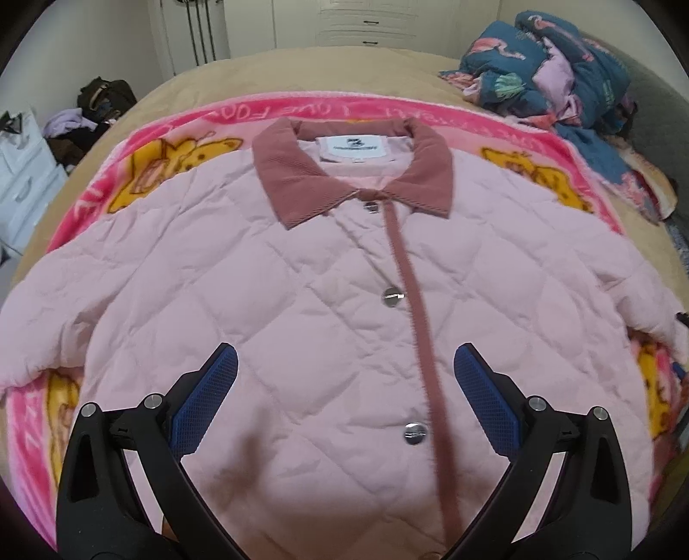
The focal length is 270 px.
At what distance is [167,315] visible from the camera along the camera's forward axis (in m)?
0.174

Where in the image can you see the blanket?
[181, 125]

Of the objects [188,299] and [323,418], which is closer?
[323,418]

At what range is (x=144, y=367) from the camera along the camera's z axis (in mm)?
147

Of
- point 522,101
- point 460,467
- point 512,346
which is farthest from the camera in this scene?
point 522,101

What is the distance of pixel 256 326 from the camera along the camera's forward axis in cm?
17.8

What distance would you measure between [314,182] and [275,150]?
6.6 centimetres

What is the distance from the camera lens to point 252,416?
0.466 feet

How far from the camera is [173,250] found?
0.204m

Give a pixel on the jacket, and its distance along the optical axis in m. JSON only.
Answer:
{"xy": [345, 302], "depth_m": 0.192}

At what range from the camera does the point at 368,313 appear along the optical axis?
0.617 feet

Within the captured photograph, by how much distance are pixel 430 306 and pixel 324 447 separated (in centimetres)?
12.4

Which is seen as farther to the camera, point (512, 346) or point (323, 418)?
point (512, 346)

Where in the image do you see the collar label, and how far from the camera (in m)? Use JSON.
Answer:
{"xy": [355, 149], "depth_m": 0.300}

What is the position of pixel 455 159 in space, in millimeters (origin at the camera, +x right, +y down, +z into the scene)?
(140, -144, 290)

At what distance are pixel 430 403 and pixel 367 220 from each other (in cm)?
15.9

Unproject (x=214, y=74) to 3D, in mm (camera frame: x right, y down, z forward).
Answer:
(-504, -778, 721)

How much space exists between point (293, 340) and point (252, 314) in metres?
0.037

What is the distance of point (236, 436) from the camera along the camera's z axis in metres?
0.133

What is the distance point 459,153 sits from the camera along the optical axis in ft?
0.991
